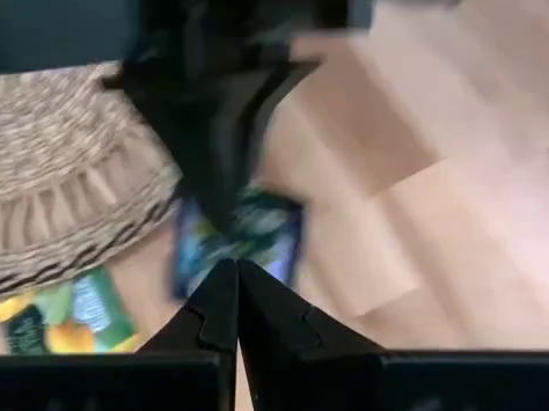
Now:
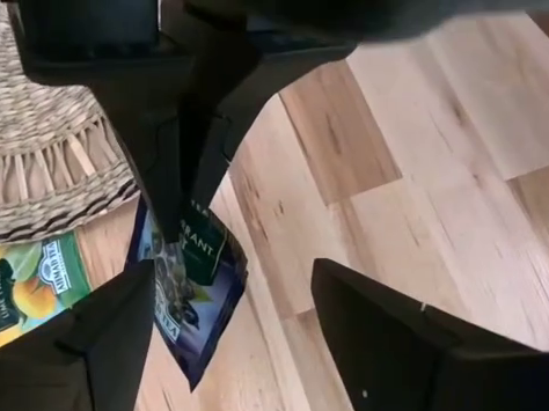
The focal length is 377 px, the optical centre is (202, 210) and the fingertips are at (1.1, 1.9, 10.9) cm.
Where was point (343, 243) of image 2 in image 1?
[393, 235]
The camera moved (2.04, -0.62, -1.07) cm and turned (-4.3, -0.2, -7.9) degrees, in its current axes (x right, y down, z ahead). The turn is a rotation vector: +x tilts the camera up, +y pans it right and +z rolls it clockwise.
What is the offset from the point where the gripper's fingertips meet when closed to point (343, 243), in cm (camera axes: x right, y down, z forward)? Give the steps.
Match in image 1: (393, 235)
Lens distortion: small
With the camera's turn undone = (393, 235) rotated by (4.3, 0.2, 7.9) degrees = (390, 233)
Parallax in x = 390 - 343 = 47 px
Pixels from centre = 390 - 202 = 188 px
Depth = (focal length * move right - pixels from centre * move ahead) / parallax = (377 * 2.04 - 188 * (-1.07)) / 47 = (769.08 - (-201.16)) / 47 = 970.24 / 47 = 20.6 cm
Right of the camera = (x - centre x) * depth / focal length = (343 - 202) * 20.6 / 377 = 7.7 cm
Down from the camera = (y - centre y) * depth / focal length = (243 - 210) * 20.6 / 377 = 1.8 cm
Offset = (right, down, depth) - fingertips = (7.7, 1.8, 20.6) - (1.1, 1.9, 10.9) = (6.6, -0.1, 9.7) cm
Between the fingers? no
